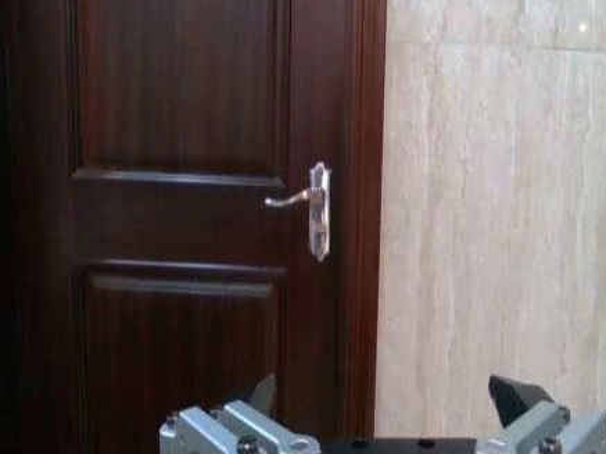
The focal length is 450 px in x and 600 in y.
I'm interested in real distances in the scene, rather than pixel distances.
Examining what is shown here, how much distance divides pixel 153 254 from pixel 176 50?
31.2 cm

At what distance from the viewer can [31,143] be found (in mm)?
980

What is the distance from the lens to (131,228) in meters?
0.972

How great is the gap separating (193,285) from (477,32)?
66.3 centimetres

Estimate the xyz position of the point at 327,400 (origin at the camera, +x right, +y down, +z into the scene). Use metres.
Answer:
(0.055, 0.275, 0.950)

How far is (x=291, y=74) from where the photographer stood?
0.911 meters

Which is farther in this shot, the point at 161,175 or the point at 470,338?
the point at 161,175

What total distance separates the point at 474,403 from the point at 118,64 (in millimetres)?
849

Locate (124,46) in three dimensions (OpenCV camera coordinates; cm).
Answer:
(-34.8, -26.7, 94.6)

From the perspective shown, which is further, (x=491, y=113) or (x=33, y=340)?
(x=33, y=340)

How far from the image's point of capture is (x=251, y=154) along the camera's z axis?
0.932 m

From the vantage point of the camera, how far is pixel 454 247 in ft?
2.584

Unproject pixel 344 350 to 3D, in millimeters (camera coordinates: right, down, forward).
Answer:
(80, 173, 839)

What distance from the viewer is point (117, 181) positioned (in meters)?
0.967

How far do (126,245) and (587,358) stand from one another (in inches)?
35.98

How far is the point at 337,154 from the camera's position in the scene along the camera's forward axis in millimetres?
910

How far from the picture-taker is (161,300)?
3.208 feet

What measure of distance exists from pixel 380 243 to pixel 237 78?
38.2 centimetres

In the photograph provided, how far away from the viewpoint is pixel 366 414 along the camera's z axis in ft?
2.658

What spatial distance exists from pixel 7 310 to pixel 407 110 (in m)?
0.845
